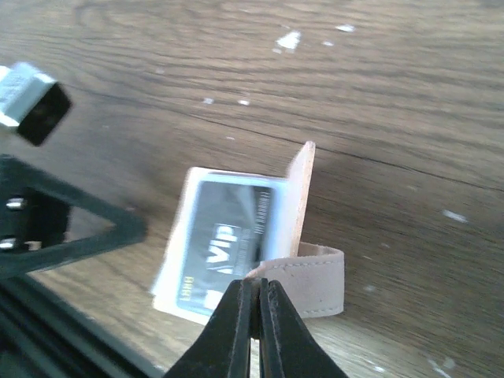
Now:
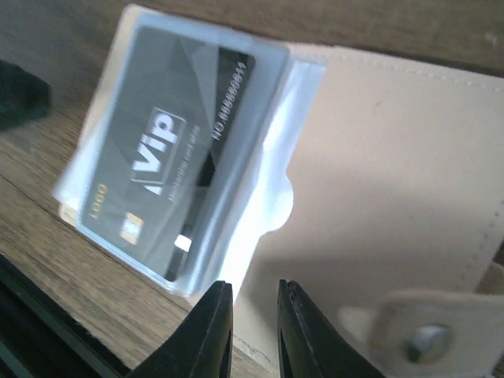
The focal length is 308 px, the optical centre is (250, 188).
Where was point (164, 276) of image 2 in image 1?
hidden
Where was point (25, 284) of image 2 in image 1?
[107, 343]
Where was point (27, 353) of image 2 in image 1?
out of view
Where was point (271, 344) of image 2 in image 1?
hidden
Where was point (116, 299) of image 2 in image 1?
hidden
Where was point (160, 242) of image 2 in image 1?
hidden
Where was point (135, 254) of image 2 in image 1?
hidden
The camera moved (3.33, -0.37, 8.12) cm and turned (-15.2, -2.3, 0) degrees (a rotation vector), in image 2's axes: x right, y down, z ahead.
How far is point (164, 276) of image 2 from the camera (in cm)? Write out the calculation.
Same point in image 1: hidden, so can't triangulate
Depth ≈ 11.6 cm
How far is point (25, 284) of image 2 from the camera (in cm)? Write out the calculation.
Same point in image 1: (107, 343)
Lens distortion: small
With the camera's turn undone = (107, 343) rotated by (15.2, 2.3, 0) degrees = (133, 249)
Disparity in x = 133 - 25 = 108 px
Pixels from centre = 133 - 250 = -117 px
Depth = (focal length · move right - pixels from centre · move ahead) / disparity = (308 · 3.33 - (-117) · 8.12) / 108 = (1025.64 - (-950.04)) / 108 = 1975.68 / 108 = 18.3 cm
